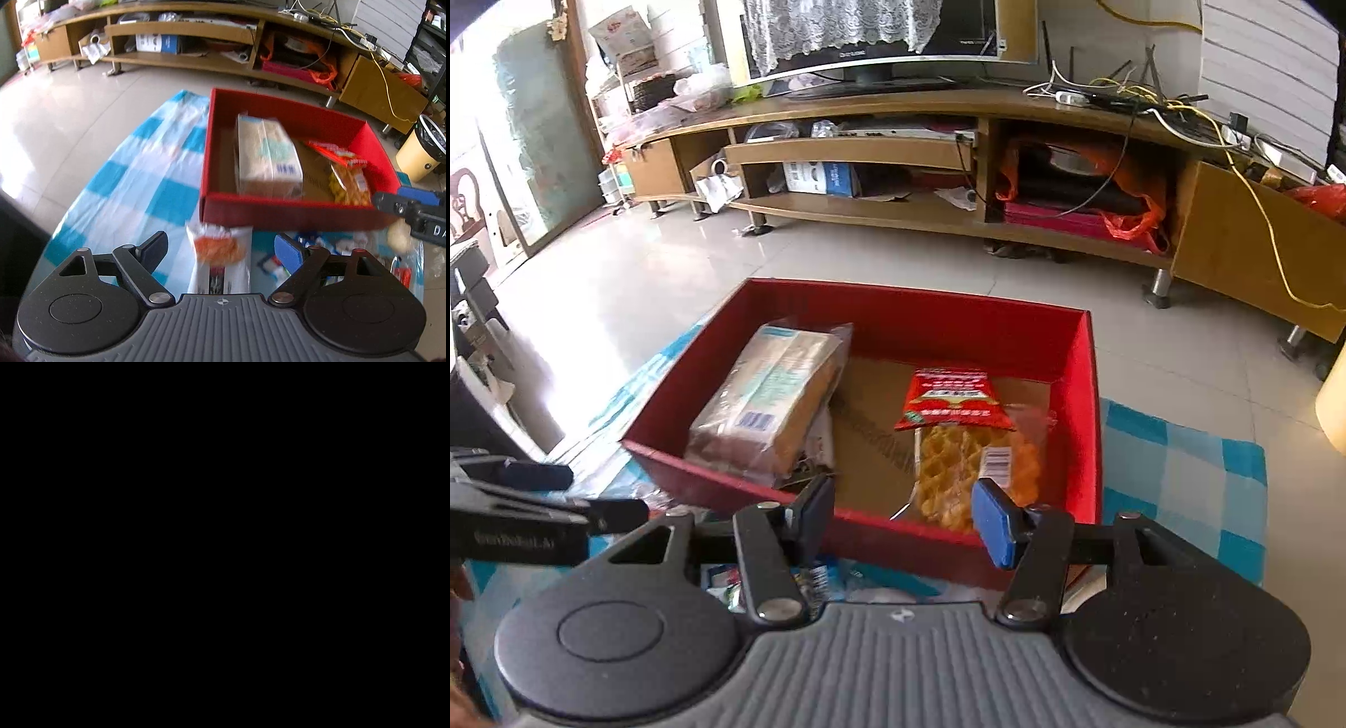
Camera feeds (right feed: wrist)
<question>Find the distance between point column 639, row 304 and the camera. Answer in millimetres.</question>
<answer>997 millimetres</answer>
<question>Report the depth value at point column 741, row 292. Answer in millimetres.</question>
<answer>324 millimetres</answer>
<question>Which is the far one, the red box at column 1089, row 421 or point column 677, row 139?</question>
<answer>Point column 677, row 139</answer>
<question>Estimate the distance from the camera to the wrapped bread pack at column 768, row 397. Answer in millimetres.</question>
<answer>252 millimetres</answer>
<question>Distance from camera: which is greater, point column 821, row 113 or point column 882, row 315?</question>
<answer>Point column 821, row 113</answer>
